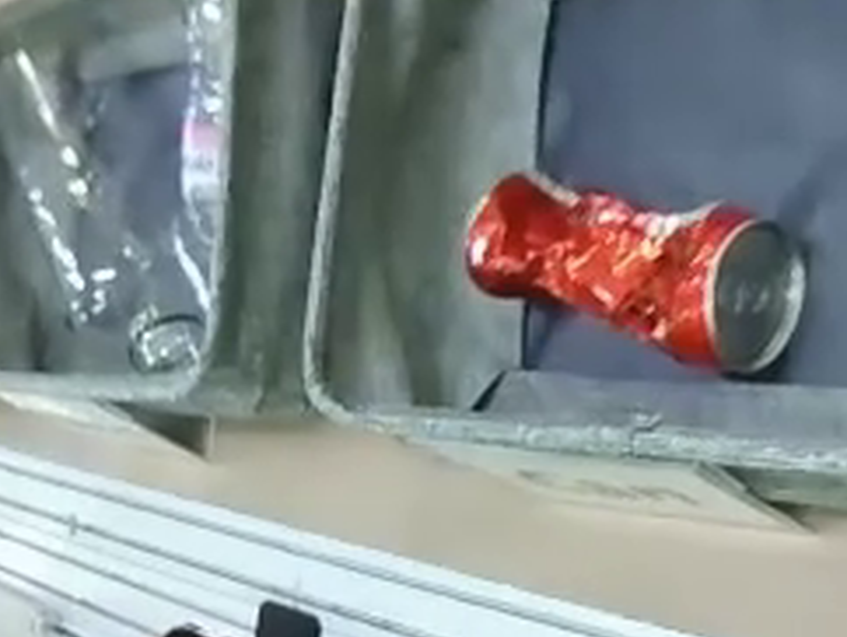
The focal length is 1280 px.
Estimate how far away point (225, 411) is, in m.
0.591
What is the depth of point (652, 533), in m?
0.468
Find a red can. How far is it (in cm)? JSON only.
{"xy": [705, 285], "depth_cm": 39.2}
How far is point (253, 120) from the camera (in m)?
0.533
